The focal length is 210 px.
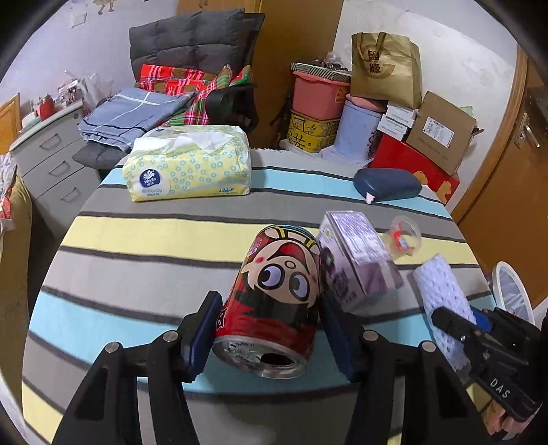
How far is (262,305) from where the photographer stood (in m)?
0.087

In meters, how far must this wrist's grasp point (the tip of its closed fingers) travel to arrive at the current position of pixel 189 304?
0.058

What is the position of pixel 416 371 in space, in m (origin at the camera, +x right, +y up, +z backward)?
(0.056, -0.050, -0.054)

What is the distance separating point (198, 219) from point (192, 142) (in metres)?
0.075

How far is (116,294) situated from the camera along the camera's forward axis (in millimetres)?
127

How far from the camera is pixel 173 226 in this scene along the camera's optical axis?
0.587 ft

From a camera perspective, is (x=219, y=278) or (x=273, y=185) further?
(x=273, y=185)

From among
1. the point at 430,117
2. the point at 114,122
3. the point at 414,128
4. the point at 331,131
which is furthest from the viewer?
the point at 331,131

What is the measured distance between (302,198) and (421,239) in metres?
0.168

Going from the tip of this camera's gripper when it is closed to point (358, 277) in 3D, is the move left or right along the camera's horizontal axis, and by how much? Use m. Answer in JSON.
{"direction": "right", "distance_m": 0.052}

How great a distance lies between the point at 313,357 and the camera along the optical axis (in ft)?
0.407

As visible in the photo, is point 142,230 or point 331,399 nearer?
point 331,399

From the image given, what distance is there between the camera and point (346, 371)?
6.6 cm

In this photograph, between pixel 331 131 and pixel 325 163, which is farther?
pixel 331 131

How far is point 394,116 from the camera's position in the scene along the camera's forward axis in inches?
24.04

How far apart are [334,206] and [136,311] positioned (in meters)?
0.222

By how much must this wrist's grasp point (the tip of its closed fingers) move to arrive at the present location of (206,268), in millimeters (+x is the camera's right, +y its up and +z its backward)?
(-50, 13, -27)

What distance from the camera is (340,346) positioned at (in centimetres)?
7.7

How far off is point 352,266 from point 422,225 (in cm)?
21.0

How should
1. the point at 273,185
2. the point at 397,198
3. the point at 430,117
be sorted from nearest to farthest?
the point at 273,185, the point at 397,198, the point at 430,117

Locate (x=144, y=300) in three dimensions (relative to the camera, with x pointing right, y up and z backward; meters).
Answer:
(-0.094, -0.044, -0.130)

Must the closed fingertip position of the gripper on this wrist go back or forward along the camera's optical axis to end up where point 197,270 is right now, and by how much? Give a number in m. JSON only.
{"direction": "forward", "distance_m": 0.024}

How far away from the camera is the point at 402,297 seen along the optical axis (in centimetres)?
16.4

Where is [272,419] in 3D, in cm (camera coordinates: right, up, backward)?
(0.1, -10.9, -9.3)

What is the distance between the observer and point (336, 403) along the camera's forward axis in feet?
0.337

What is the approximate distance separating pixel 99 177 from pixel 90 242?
844 millimetres

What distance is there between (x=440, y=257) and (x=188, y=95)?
60.9cm
